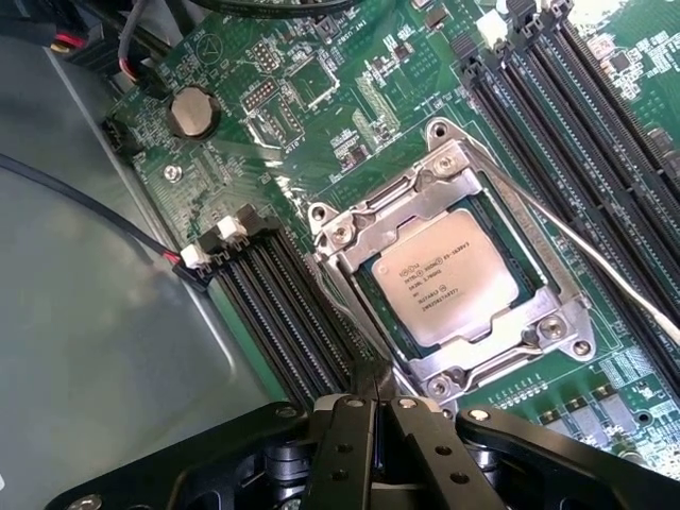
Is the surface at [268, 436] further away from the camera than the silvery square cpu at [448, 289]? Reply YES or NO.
NO
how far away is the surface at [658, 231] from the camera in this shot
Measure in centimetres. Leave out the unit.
13.8
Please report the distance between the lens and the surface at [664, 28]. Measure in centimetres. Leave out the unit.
13.5
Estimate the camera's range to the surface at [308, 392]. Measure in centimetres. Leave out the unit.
17.7
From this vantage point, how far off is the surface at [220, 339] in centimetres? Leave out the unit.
18.0
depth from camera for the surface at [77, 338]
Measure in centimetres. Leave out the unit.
12.4
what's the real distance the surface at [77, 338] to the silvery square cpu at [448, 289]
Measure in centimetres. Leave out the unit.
12.2
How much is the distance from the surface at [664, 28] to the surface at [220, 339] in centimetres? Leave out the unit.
19.7
